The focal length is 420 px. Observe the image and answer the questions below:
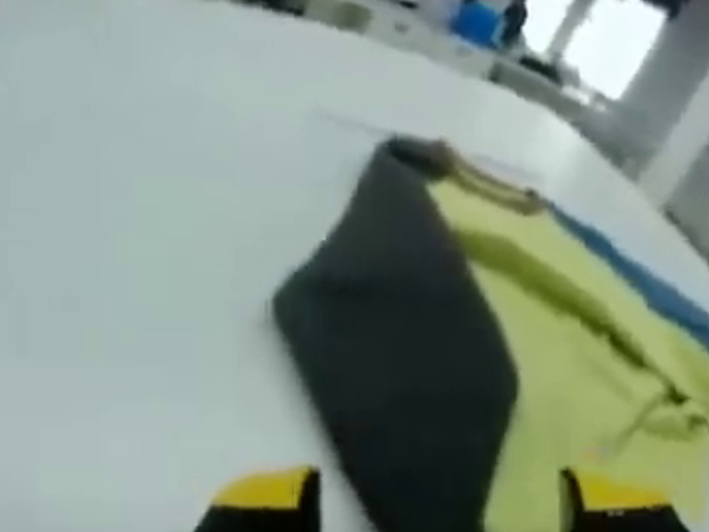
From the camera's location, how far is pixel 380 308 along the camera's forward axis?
0.679 feet

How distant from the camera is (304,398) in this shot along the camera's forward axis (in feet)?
0.555

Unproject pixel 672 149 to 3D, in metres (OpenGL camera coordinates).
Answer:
(3.167, 1.281, -3.305)

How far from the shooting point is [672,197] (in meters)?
3.944

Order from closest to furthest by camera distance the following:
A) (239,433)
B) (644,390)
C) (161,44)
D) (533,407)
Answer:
(239,433) → (533,407) → (644,390) → (161,44)

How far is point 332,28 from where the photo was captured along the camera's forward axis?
0.828 metres

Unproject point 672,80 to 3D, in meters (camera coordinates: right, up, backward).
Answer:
(3.152, 2.043, -3.146)

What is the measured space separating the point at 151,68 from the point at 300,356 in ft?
1.231

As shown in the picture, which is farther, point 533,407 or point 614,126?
point 614,126

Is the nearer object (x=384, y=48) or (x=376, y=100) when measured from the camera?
(x=376, y=100)

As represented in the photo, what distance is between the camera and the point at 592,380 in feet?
0.744

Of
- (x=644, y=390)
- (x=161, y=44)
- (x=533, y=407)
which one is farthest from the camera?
(x=161, y=44)

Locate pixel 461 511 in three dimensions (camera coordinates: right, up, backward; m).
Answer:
(0.037, -0.093, -0.136)

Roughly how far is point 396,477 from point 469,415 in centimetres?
4.8

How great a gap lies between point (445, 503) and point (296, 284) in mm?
123

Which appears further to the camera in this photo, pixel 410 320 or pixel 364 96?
pixel 364 96

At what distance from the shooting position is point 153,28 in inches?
19.48

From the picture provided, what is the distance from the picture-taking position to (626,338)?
25.8 cm

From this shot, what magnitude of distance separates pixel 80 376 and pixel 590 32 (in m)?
6.164

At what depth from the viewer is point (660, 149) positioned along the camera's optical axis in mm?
3323

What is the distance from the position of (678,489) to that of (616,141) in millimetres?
3208

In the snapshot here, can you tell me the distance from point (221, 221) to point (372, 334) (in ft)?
0.367

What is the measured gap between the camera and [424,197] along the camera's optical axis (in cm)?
29.5
